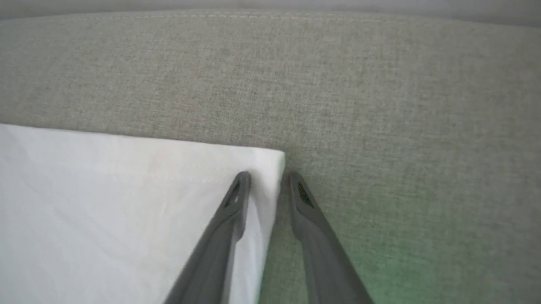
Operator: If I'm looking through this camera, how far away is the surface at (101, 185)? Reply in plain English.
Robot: That's 11.9 cm.
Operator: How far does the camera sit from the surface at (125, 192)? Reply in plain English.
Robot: 11.9 cm from the camera.
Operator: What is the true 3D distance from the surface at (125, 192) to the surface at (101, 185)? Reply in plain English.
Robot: Around 1.5 cm, point to point.
